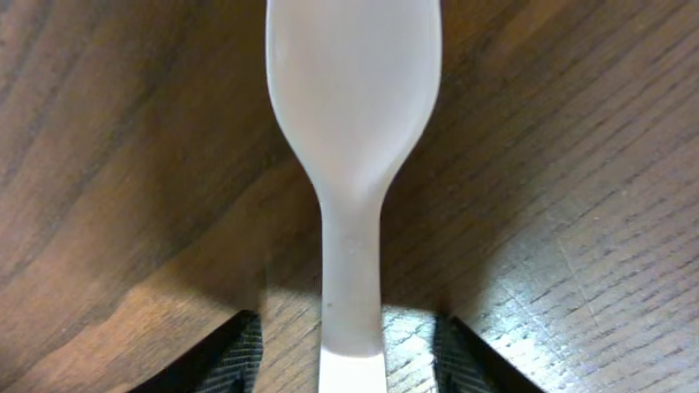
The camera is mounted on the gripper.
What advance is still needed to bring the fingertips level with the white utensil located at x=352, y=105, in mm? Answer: about 6mm
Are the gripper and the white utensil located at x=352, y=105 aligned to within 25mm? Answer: no
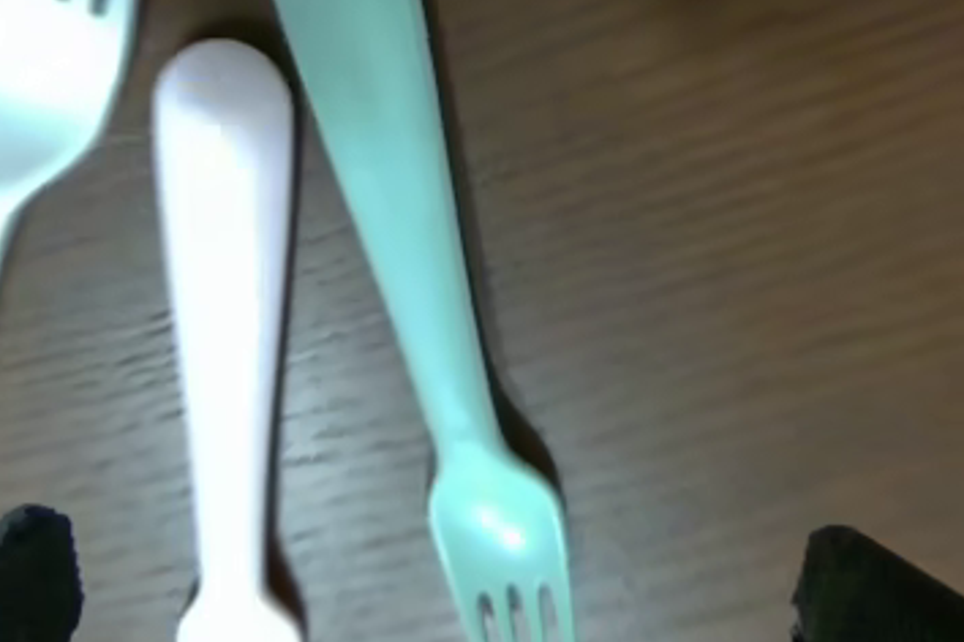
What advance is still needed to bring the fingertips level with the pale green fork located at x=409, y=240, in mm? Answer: about 65mm
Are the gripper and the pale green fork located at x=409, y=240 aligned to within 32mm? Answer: yes
